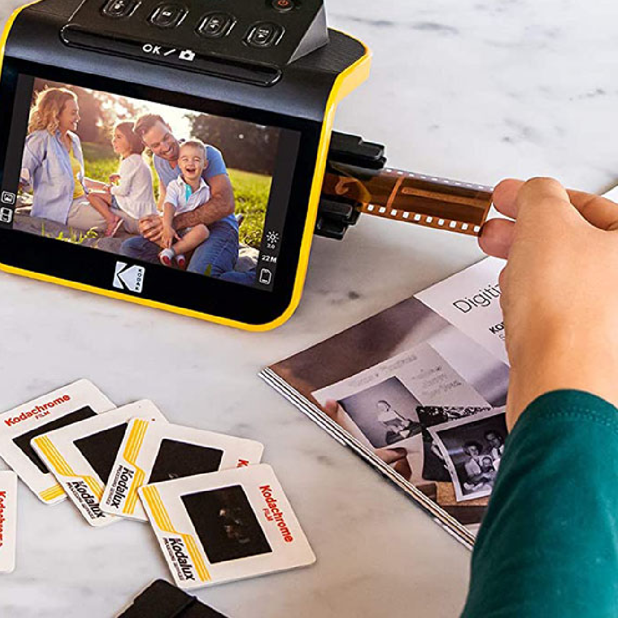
> The color negative film at [411, 197] — depth in cm? No need to be exact. Digits only.
76
